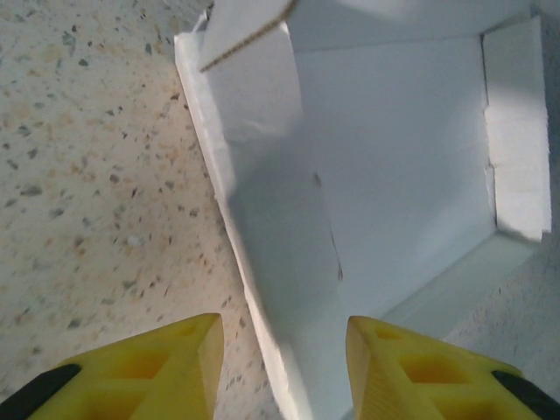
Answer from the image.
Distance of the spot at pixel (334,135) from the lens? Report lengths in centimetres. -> The spot at pixel (334,135) sits about 14.8 centimetres away.
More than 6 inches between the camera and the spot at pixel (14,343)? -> no
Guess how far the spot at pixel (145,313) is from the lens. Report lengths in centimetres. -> Somewhere near 10.9 centimetres.
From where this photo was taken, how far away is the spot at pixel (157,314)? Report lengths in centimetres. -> Somewhere near 11.1 centimetres.
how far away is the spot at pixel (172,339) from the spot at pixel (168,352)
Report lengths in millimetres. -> About 5 millimetres apart.
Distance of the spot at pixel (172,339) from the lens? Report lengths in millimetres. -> The camera is 75 millimetres from the spot at pixel (172,339).
